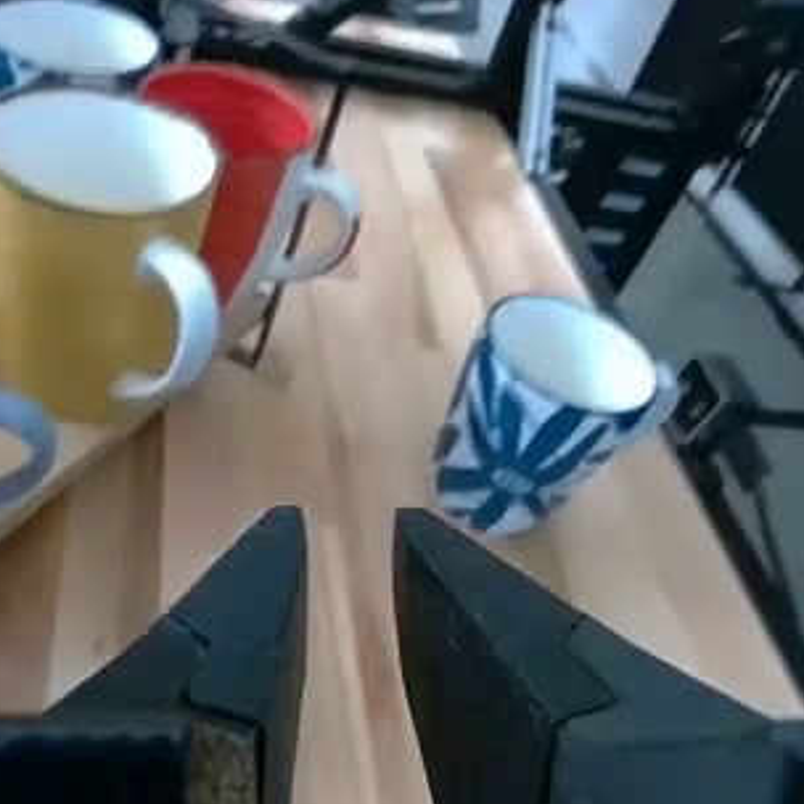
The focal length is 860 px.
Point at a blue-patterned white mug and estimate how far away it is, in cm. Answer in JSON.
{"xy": [506, 458], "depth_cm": 40.4}
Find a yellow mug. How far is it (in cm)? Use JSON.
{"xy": [101, 165], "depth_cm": 34.4}
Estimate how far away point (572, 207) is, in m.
0.90
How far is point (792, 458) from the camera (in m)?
2.02
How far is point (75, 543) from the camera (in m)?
0.39
